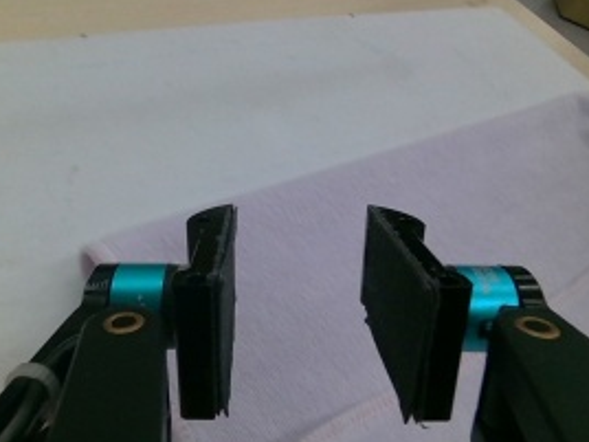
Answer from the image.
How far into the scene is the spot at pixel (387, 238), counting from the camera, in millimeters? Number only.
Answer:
94
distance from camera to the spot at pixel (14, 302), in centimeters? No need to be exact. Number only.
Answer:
16
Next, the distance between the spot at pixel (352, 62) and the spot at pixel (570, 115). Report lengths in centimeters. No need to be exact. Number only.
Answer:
18
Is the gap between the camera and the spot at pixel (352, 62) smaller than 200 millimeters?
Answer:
no
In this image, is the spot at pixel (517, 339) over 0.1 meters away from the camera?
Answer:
no
